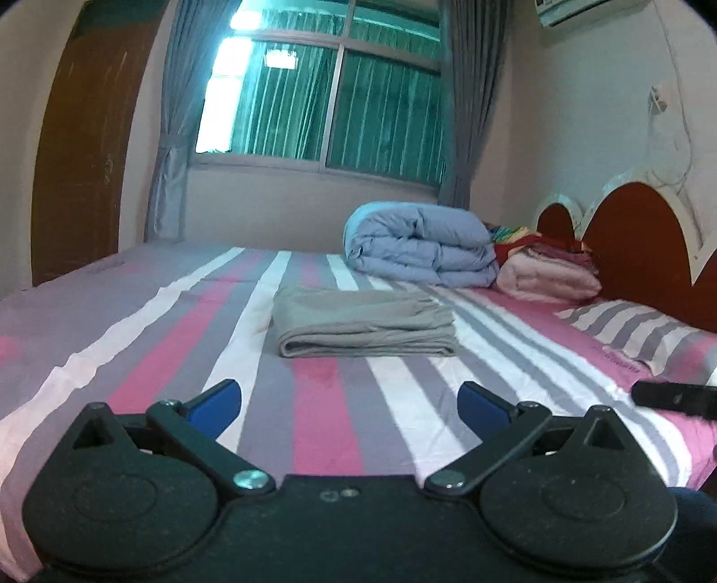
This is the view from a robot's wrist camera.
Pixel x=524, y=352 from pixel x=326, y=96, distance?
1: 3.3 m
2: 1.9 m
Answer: 2
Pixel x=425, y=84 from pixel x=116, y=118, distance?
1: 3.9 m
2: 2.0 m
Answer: 2
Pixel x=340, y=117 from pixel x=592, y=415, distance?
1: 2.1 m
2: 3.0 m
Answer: 1
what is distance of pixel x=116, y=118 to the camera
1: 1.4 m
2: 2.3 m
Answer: 1
